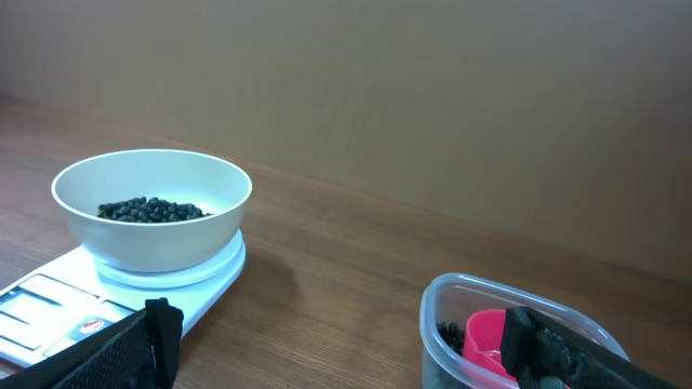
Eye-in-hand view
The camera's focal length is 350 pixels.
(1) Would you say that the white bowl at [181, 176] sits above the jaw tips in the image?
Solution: yes
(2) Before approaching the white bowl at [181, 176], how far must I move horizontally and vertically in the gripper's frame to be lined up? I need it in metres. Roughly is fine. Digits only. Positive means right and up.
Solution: (-0.19, -0.08)
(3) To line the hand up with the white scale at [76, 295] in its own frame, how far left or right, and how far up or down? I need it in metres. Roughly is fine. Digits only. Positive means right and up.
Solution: (-0.23, -0.13)
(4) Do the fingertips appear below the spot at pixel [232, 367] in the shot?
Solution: no
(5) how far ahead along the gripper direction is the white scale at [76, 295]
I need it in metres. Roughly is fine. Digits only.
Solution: 0.16
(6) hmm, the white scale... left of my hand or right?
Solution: left
